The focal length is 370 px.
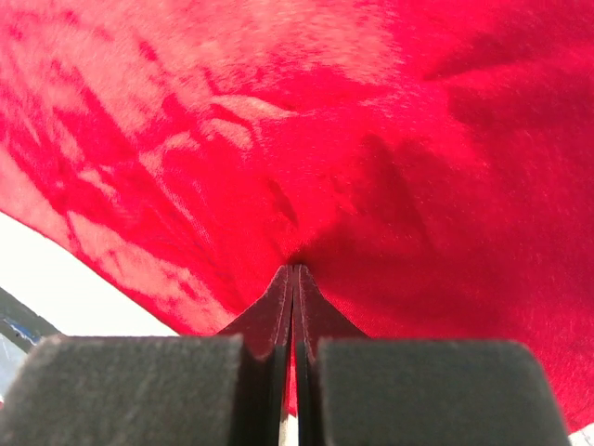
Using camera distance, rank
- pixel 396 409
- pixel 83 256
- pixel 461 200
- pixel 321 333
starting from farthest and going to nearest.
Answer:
pixel 83 256, pixel 461 200, pixel 321 333, pixel 396 409

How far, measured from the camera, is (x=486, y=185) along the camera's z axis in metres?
0.098

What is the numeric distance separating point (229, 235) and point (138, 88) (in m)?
0.067

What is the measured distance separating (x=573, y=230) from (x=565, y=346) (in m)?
0.039

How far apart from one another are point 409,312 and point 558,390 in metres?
0.051

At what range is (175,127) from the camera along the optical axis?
0.139 metres

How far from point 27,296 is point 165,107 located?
0.294m

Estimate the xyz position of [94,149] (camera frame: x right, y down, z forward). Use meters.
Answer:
(-0.095, -0.036, 0.168)

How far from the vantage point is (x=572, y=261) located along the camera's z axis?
0.317 feet

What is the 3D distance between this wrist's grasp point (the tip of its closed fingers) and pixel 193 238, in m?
0.050

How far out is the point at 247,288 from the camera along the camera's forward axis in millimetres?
167

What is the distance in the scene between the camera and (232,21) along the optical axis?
0.359ft

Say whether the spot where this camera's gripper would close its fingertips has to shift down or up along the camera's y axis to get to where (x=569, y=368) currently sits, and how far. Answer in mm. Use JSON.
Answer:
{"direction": "down", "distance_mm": 24}

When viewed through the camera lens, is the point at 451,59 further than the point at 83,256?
No

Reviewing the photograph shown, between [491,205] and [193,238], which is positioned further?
[193,238]

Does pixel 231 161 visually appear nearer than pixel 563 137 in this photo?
No

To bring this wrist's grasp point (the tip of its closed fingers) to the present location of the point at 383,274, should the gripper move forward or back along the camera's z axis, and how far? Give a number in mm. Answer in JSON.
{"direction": "back", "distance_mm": 22}

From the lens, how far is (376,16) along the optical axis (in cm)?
9.2

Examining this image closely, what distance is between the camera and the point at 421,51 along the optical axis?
0.091 m

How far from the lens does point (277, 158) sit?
123mm

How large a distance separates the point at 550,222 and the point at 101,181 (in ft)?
0.604

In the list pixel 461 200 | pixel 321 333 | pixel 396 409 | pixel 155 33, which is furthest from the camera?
pixel 155 33

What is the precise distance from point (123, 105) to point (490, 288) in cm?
15.1

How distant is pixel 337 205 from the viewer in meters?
0.122

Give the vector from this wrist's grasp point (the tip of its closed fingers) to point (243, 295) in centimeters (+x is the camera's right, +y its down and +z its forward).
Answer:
(-2.4, 1.3, 2.2)

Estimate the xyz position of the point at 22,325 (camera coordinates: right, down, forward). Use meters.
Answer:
(-0.292, 0.105, 0.383)

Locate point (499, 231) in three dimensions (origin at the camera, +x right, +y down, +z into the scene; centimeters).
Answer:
(5.7, 0.1, 10.2)
